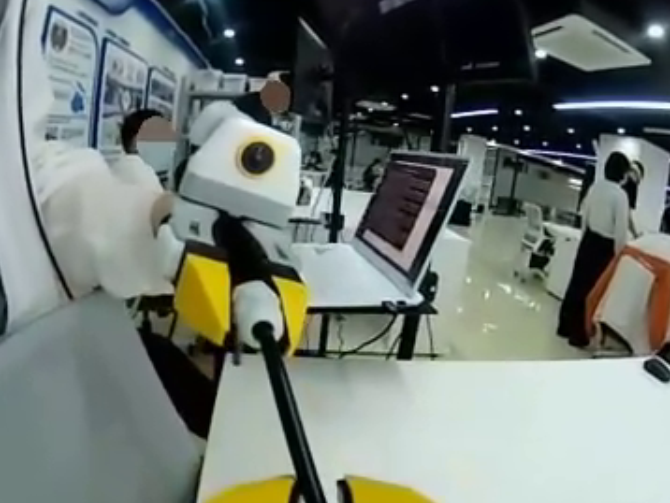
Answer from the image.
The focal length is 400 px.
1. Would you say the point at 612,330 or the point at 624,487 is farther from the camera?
The point at 612,330 is the farther one.
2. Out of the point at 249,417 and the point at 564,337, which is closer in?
The point at 249,417 sits closer.
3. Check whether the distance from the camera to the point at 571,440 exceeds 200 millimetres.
yes
